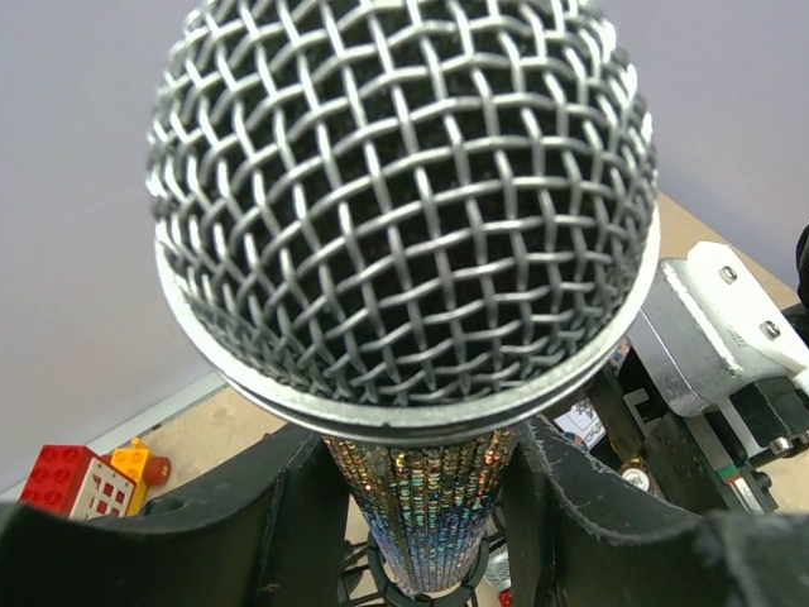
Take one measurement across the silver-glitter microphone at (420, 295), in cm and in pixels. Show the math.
True size ≈ 5.7 cm
Opposite edges: (167, 295), (644, 295)
Apparent size = 644 - 167 = 477 px
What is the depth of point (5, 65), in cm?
32.1
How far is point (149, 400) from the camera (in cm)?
57.7
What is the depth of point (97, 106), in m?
0.366
